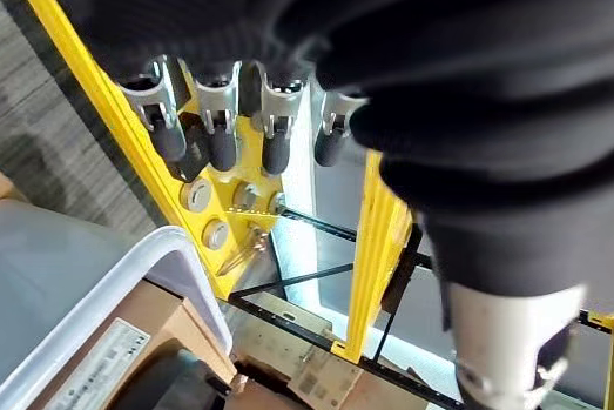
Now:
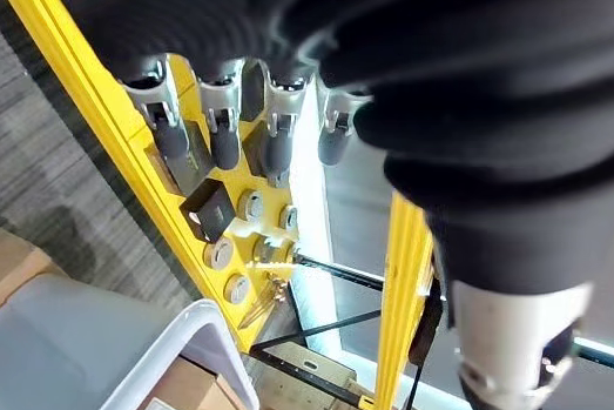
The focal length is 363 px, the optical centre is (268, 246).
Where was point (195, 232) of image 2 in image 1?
[171, 170]
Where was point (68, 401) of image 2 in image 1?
[28, 318]
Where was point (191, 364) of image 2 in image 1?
[157, 288]
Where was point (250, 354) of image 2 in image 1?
[229, 301]
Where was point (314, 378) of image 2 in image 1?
[289, 325]
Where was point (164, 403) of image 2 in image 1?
[128, 323]
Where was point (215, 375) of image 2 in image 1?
[181, 298]
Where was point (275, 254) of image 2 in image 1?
[256, 202]
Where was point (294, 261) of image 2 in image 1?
[276, 212]
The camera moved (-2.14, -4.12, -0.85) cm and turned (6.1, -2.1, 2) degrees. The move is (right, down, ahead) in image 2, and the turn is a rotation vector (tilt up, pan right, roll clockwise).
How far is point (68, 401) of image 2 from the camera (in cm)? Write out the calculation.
In image 1: (28, 318)
Lens distortion: small
With the camera's turn undone = (28, 318) rotated by (-6.1, 2.1, -2) degrees = (44, 365)
Parallax in y = 365 - 401 = -36 px
Pixels from centre = 365 - 246 = 119 px
Depth = (focal length · move down - pixels from centre · move ahead) / parallax = (363 · (-4.12) - 119 · (-0.85)) / (-36) = (-1495.56 - (-101.15)) / (-36) = -1394.41 / (-36) = 38.7 cm
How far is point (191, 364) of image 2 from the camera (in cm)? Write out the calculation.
In image 1: (157, 288)
Lens distortion: small
With the camera's turn undone = (157, 288) rotated by (-6.1, 2.1, -2) degrees = (172, 331)
Parallax in y = 331 - 364 = -33 px
Pixels from centre = 331 - 246 = 85 px
Depth = (focal length · move down - pixels from centre · move ahead) / parallax = (363 · (-4.12) - 85 · (-0.85)) / (-33) = (-1495.56 - (-72.25)) / (-33) = -1423.31 / (-33) = 43.1 cm
